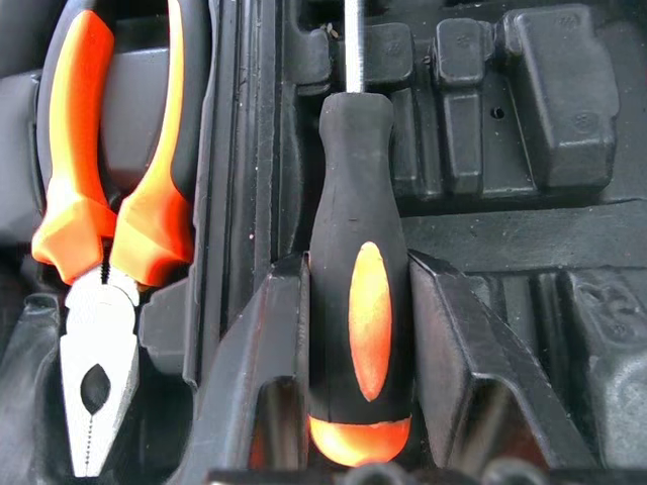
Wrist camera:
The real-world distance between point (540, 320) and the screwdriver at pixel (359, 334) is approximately 0.05 meters.
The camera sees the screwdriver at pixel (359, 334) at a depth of 0.08 meters.
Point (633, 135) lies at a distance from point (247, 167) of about 0.11 meters.
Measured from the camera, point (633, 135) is 0.11 meters away.
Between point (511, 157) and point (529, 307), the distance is 0.04 meters.
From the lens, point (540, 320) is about 0.09 meters away.
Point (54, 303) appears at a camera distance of 0.11 meters.
